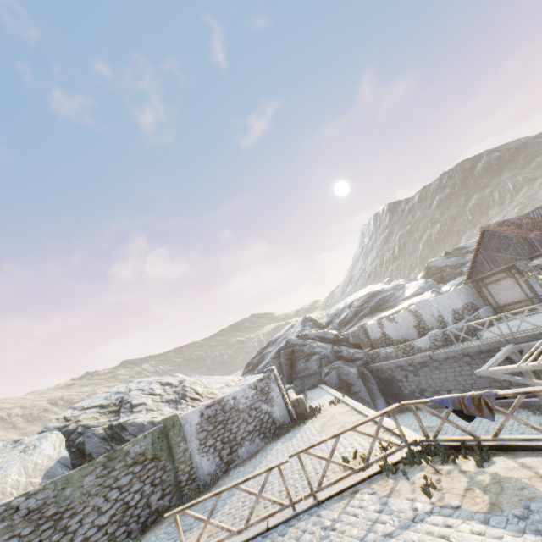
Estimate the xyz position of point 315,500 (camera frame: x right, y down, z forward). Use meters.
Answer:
(1.17, 6.02, 7.12)

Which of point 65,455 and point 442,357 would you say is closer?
point 65,455

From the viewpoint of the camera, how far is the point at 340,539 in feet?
18.2

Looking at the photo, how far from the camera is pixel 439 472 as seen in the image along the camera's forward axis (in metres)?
6.12

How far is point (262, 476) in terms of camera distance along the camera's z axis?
10070mm

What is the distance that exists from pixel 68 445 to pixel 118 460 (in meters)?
7.68

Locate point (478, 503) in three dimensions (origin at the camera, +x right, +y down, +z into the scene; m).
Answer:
(3.81, 4.27, 4.97)

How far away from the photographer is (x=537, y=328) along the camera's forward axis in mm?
12766

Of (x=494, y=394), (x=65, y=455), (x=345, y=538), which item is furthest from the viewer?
(x=65, y=455)

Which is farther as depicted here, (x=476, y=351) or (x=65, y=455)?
(x=476, y=351)

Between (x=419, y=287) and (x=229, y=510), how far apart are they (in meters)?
30.7

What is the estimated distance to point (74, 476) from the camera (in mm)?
9594

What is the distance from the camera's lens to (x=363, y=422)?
765 cm

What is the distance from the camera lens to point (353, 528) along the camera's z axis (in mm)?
5691

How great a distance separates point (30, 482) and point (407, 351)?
21221 millimetres

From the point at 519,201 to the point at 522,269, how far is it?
8153cm

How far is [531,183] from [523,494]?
107975 mm

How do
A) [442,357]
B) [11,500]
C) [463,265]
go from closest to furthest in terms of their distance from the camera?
[11,500] < [442,357] < [463,265]

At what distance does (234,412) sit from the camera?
44.4 ft

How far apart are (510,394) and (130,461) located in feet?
41.3

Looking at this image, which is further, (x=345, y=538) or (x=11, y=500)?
(x=11, y=500)

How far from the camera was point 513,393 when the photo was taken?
5.85 metres

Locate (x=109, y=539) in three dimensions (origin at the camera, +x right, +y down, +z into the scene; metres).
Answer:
(-5.56, 9.27, 9.34)
